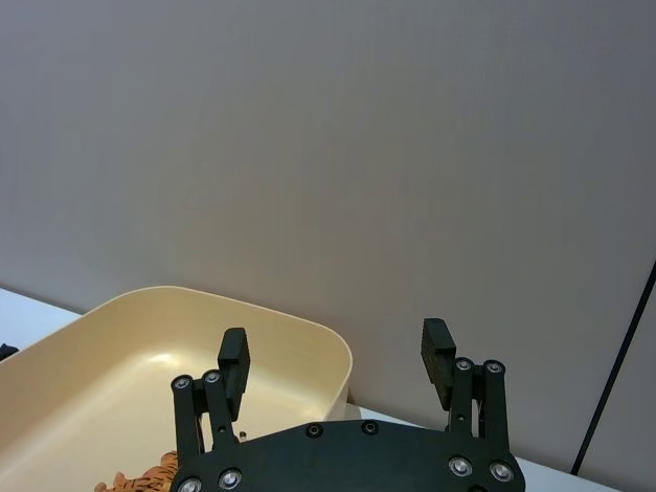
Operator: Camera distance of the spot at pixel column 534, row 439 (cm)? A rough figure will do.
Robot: Somewhere near 35 cm.
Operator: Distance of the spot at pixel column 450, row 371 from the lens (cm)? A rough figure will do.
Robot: The camera is 15 cm from the spot at pixel column 450, row 371.
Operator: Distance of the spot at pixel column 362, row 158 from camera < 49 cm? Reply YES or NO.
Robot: YES
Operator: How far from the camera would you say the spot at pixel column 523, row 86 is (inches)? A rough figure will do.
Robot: About 10 in.
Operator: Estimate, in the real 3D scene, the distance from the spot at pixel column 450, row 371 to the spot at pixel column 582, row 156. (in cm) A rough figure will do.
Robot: Roughly 19 cm in a straight line.
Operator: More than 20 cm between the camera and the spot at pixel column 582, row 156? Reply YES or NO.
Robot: YES
